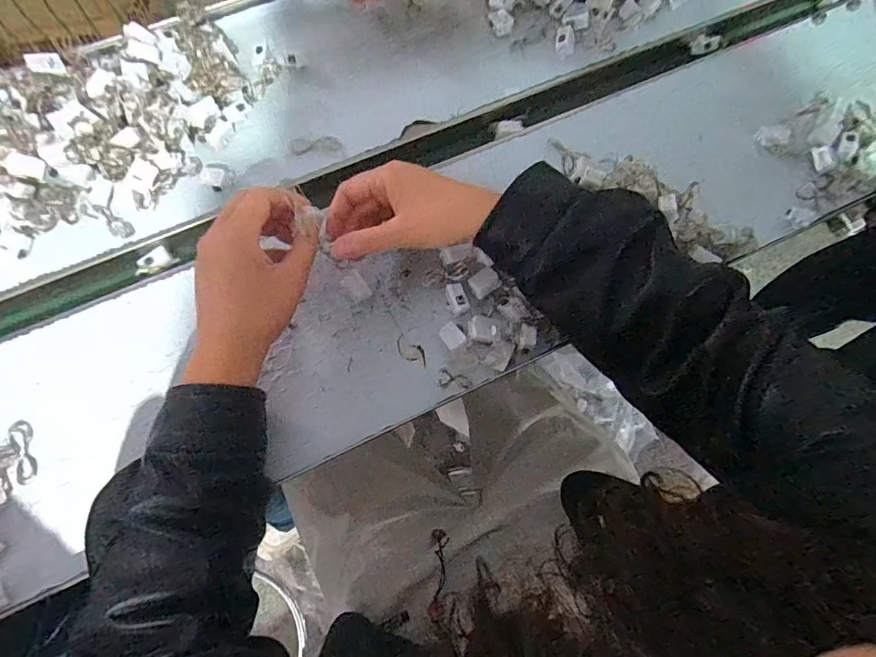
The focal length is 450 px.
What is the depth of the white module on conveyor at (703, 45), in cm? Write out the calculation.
Edges: (688, 46), (721, 40)
True size ≈ 3.8 cm
Size in pixels = √((721 - 688)² + (46 - 40)²) = 34 px
Distance = focal length × true size / size in pixels = 450 × 3.8 / 34 = 50.3 cm
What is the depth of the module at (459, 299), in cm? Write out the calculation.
Edges: (451, 283), (461, 314)
True size ≈ 2.9 cm
Size in pixels = √((461 - 451)² + (314 - 283)²) = 33 px
Distance = focal length × true size / size in pixels = 450 × 2.9 / 33 = 39.5 cm
